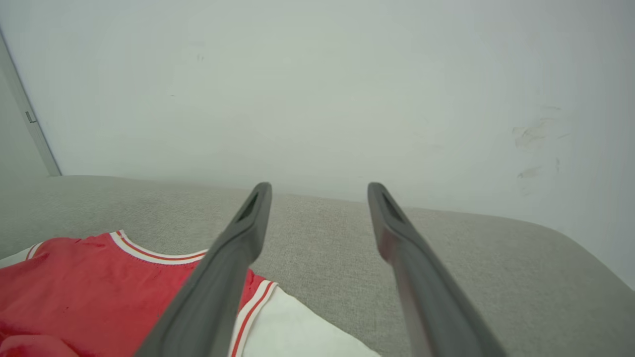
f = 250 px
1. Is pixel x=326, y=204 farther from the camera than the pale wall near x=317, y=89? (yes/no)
no
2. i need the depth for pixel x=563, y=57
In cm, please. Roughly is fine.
Roughly 42 centimetres from the viewpoint.
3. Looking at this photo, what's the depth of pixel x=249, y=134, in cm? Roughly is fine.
It's about 61 centimetres away.
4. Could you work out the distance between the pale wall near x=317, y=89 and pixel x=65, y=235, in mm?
~498 millimetres
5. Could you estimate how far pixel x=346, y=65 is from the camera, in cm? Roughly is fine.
Its depth is about 51 centimetres.
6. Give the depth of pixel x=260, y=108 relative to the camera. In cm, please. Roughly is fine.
Depth: 58 centimetres.
